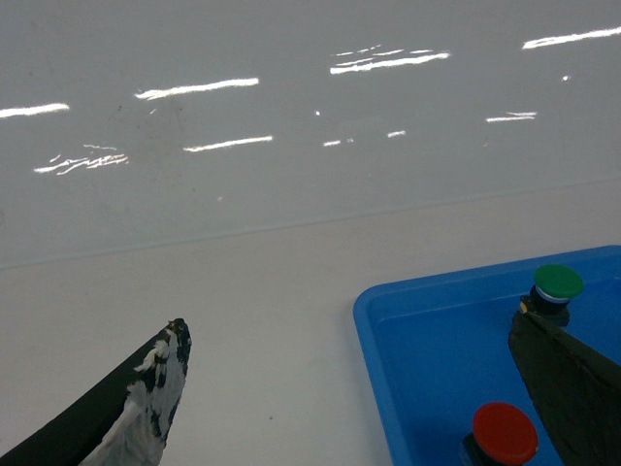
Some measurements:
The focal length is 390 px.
* **camera range to the spot at <354, 285>:** 44.9 cm
* **the spot at <131, 248> distance to camera:** 55.0 cm
* **range to the red cap at <505, 433>:** 23.7 cm
* **the spot at <194, 218> vs the spot at <160, 17> closest:** The spot at <160, 17>
* **sensor-to-spot at <242, 101> distance:** 49.8 cm
* **the spot at <375, 106> depth:** 51.6 cm
* **the spot at <107, 95> camera range:** 48.1 cm
* **Distance (the red cap at <505, 433>, the spot at <354, 285>):** 23.4 cm
